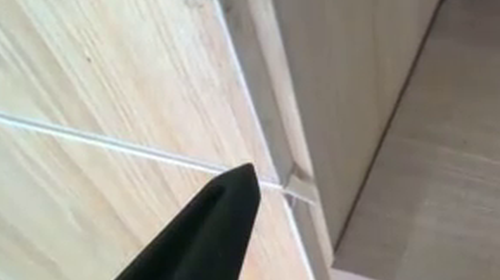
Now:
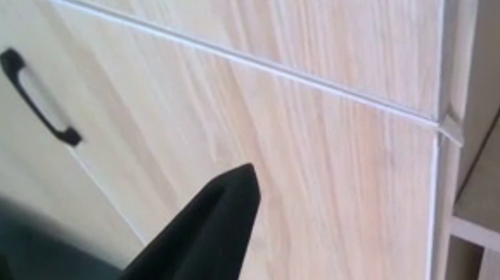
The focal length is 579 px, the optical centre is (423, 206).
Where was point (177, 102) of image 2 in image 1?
[17, 178]
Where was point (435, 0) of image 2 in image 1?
[233, 67]
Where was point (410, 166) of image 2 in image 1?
[271, 227]
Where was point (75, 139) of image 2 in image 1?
out of view
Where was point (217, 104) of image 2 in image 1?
[58, 178]
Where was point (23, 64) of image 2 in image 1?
out of view
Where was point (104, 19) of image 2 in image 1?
out of view
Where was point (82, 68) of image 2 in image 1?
out of view
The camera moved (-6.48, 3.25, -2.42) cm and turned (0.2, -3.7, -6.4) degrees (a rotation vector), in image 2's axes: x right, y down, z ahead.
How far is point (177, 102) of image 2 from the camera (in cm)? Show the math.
Same point in image 1: (17, 178)
Lens distortion: small
Corrected for the turn = (17, 178) rotated by (-0.2, 3.7, 6.4) degrees = (76, 140)
Parallax in x = 76 − 177 = -101 px
Pixels from centre = 76 − 423 = -347 px
Depth = (focal length × move right − pixels from centre × move ahead) / parallax = (579 × (-6.48) − (-347) × (-2.42)) / (-101) = (-3751.92 − 839.74) / (-101) = -4591.66 / (-101) = 45.5 cm
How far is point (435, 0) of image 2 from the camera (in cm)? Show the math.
Same point in image 1: (233, 67)
Lens distortion: small
Corrected for the turn = (233, 67) rotated by (-0.2, 3.7, 6.4) degrees = (290, 54)
Parallax in x = 290 − 435 = -145 px
Pixels from centre = 290 − 423 = -133 px
Depth = (focal length × move right − pixels from centre × move ahead) / parallax = (579 × (-6.48) − (-133) × (-2.42)) / (-145) = (-3751.92 − 321.86) / (-145) = -4073.78 / (-145) = 28.1 cm
